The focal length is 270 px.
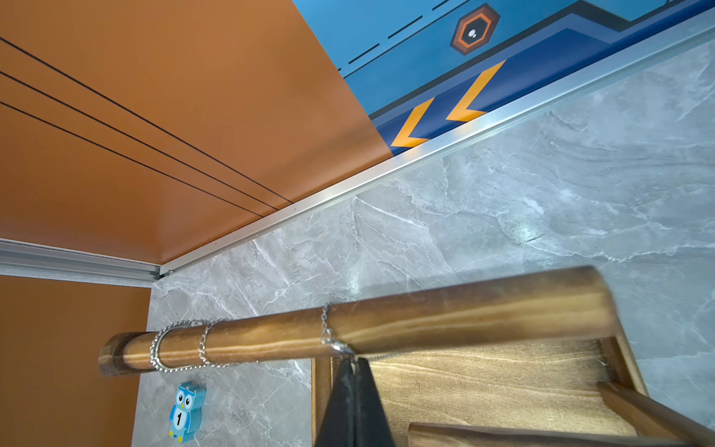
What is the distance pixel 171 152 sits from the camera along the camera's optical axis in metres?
0.342

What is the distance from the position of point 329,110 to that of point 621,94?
32.3 centimetres

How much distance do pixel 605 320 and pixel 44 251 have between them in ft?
2.432

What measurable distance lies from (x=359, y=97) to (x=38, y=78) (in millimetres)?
300

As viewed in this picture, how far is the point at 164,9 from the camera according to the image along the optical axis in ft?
0.688

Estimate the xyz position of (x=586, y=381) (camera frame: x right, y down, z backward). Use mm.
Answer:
(204, 131, -247)

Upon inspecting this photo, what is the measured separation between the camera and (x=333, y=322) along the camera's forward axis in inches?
3.94

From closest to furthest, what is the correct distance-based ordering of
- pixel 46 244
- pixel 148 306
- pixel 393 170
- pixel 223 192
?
pixel 393 170, pixel 223 192, pixel 46 244, pixel 148 306

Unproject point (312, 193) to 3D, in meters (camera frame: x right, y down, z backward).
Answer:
(-0.081, -0.051, -0.489)

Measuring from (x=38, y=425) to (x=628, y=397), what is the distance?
76.5cm

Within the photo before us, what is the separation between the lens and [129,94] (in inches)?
10.45

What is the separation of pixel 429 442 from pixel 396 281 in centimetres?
19.6

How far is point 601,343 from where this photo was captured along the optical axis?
24.9 cm

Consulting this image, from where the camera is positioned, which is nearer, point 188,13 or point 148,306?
point 188,13

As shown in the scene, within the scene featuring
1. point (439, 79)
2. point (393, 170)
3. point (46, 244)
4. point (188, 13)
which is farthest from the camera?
point (46, 244)

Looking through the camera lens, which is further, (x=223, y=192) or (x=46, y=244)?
(x=46, y=244)

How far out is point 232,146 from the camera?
352 mm

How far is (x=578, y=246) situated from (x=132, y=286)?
2.634 feet

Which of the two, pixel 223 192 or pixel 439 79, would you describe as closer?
pixel 439 79

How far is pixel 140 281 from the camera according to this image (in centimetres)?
61.0

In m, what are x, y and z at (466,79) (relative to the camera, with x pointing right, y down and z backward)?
(0.131, -0.162, -0.326)

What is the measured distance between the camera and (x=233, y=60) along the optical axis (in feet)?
0.835

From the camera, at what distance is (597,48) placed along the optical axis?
0.319m
